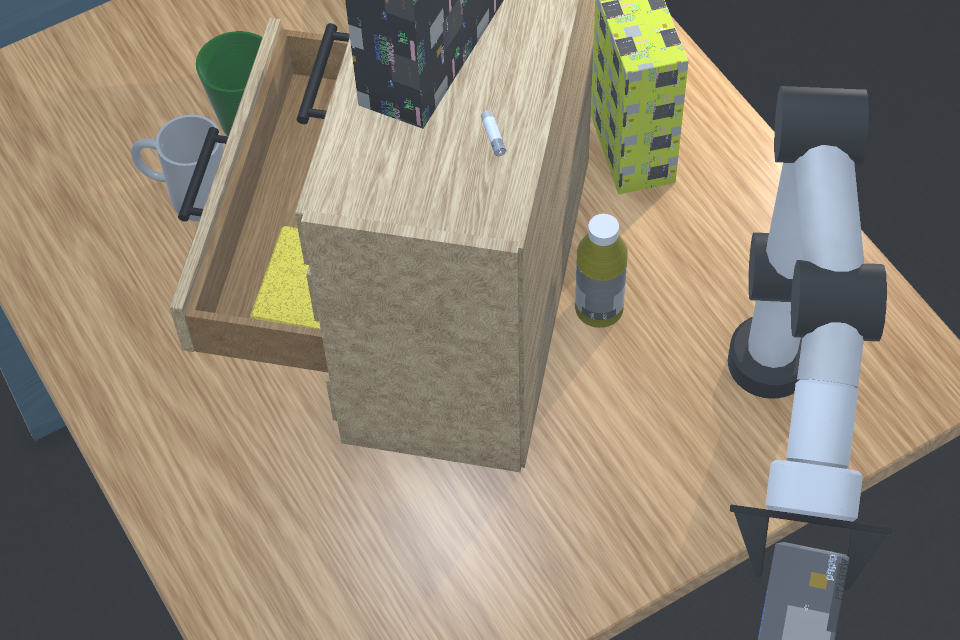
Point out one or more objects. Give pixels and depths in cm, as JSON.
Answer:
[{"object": "bottle", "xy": [601, 273], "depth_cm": 183.4}, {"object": "battery", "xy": [493, 133], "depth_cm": 156.4}]

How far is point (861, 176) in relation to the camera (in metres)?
3.18

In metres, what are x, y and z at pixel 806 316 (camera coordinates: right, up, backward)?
(0.268, 0.003, -1.505)

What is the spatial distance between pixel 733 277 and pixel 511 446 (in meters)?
0.33

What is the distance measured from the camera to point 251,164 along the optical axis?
1864mm

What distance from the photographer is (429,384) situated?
67.58 inches

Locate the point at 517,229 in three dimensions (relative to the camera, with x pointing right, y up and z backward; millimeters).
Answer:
(31, 75, -1522)

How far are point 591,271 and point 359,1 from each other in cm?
46.3

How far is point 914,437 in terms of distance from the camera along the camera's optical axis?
1838mm

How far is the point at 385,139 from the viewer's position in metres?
1.58

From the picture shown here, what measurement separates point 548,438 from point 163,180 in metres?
0.52

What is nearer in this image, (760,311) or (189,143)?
(760,311)

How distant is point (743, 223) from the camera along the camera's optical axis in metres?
1.99

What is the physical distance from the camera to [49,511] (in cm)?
286.6

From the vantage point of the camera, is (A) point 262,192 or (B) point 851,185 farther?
(A) point 262,192

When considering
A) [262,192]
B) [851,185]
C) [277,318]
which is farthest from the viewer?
[262,192]

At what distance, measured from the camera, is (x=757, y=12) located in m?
3.39

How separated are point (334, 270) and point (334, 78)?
44.4cm
